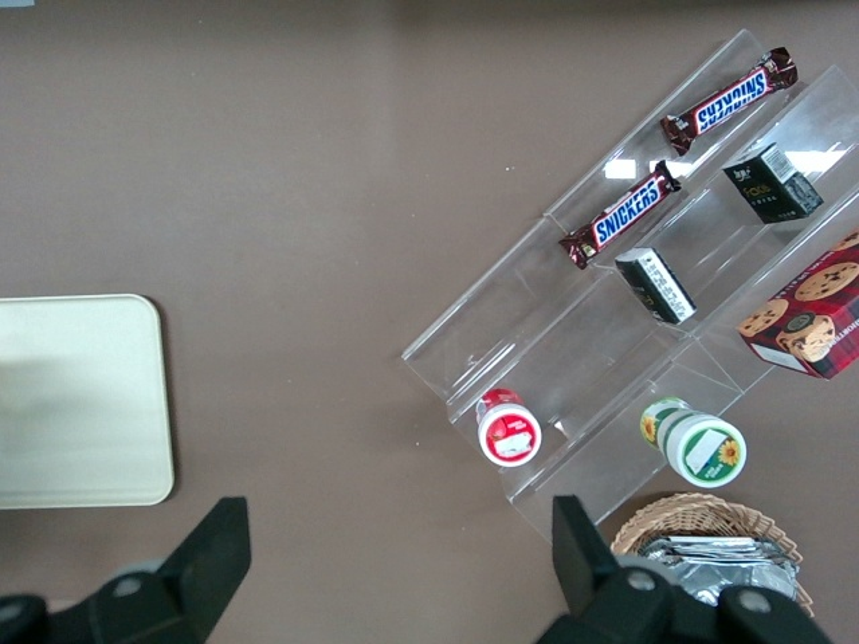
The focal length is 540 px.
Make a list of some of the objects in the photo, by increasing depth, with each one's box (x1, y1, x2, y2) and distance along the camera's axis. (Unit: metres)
- white green lidded container: [640, 397, 748, 488]; 0.378 m
- small black box: [615, 248, 697, 325]; 0.450 m
- brown chocolate bar: [560, 161, 680, 268]; 0.527 m
- clear acrylic organizer: [403, 31, 859, 538]; 0.618 m
- woven wicker basket: [611, 494, 813, 617]; 0.627 m

